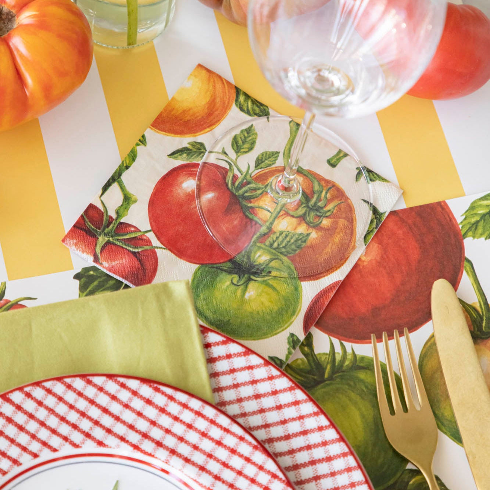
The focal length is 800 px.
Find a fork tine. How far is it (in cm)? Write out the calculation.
Position in the image: (379, 381)
Edges: (372, 333), (385, 417)
Span in pixels = sqrt((385 - 372)**2 + (417 - 333)**2) = 85 px
Physical span ~ 3.8 cm
Distance = focal length * physical span / span in pixels = 800 * 3.8 / 85 = 35.8 cm
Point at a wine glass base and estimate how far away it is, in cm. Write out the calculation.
Position in the image: (276, 218)
Edges: (199, 171), (365, 235)
Span in pixels = sqrt((365 - 199)**2 + (235 - 171)**2) = 178 px
Physical span ~ 9.1 cm
Distance = focal length * physical span / span in pixels = 800 * 9.1 / 178 = 40.9 cm
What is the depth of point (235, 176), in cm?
41.7
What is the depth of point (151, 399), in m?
0.32
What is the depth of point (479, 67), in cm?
41.3
